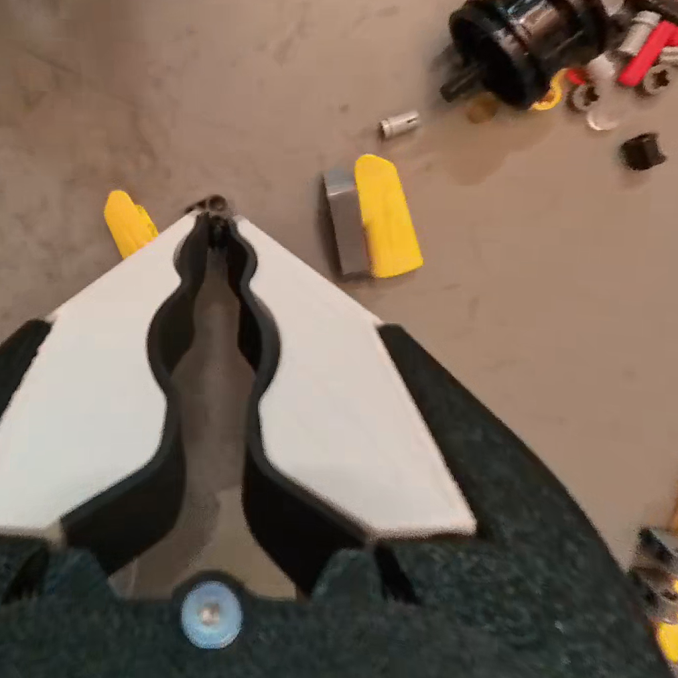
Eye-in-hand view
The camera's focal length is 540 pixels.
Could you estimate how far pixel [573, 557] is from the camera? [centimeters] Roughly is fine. It's roughly 7 centimeters from the lens.
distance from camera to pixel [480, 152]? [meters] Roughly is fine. That's 0.16 meters.
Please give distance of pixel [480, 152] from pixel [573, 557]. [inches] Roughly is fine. The distance is about 5 inches.
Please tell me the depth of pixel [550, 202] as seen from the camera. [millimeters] It's about 166 millimeters away.
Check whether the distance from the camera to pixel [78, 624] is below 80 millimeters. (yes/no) yes
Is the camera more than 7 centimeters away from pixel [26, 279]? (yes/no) yes
